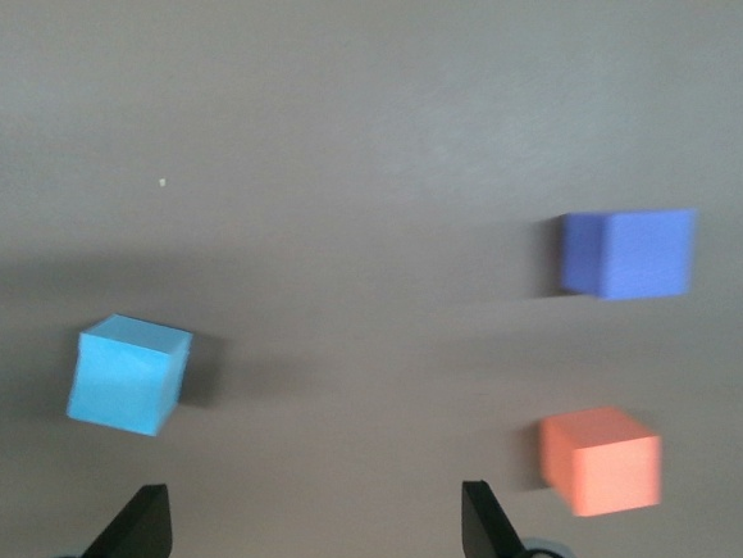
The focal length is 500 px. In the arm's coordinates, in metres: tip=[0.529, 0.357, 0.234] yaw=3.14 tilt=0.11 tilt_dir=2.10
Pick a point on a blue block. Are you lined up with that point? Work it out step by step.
Blue block: pixel (131, 366)
Going straight down, the gripper lands at: (316, 323)
Offset right in the picture ≈ -0.124 m
Offset up in the picture ≈ -0.011 m
Picture right, in the arm's axes = (cos(yaw), sin(yaw)) = (cos(3.14), sin(3.14)) = (-1.000, 0.002)
Picture up, in the arm's axes = (-sin(yaw), cos(yaw)) = (-0.002, -1.000)
Move = offset right × picture right + offset up × picture up = -0.124 × (-1.000, 0.002) + (-0.011) × (-0.002, -1.000) = (0.124, 0.011) m
New position = tip + move = (0.529, 0.357) + (0.124, 0.011) = (0.653, 0.368) m
Distance to move = √(0.124² + 0.011²) = 0.124 m
Lined up (within 0.02 m)? 0.124 ≥ 0.02, so no
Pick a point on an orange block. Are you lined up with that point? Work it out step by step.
Orange block: pixel (600, 456)
Going straight down, the gripper lands at: (316, 323)
Offset right in the picture ≈ 0.214 m
Offset up in the picture ≈ -0.098 m
Picture right, in the arm's axes = (cos(yaw), sin(yaw)) = (cos(3.14), sin(3.14)) = (-1.000, 0.002)
Picture up, in the arm's axes = (-sin(yaw), cos(yaw)) = (-0.002, -1.000)
Move = offset right × picture right + offset up × picture up = 0.214 × (-1.000, 0.002) + (-0.098) × (-0.002, -1.000) = (-0.214, 0.098) m
New position = tip + move = (0.529, 0.357) + (-0.214, 0.098) = (0.315, 0.455) m
Distance to move = √((-0.214)² + 0.098²) = 0.235 m
Lined up (within 0.02 m)? 0.235 ≥ 0.02, so no
